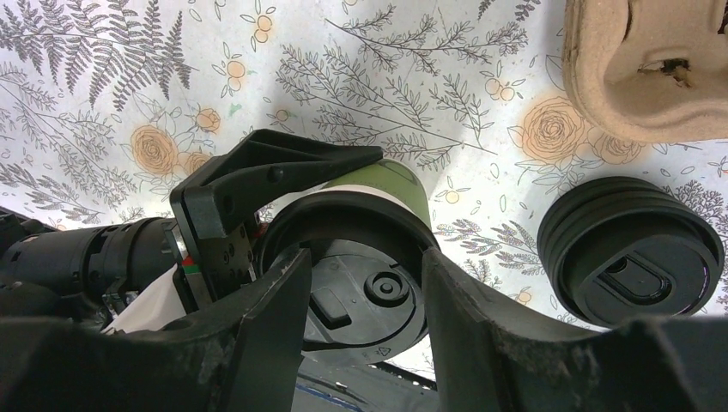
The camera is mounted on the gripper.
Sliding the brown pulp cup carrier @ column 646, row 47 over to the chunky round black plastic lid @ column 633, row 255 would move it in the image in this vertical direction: down.
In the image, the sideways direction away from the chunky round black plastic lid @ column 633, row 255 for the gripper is left.
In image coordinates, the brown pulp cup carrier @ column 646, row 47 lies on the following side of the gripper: right.
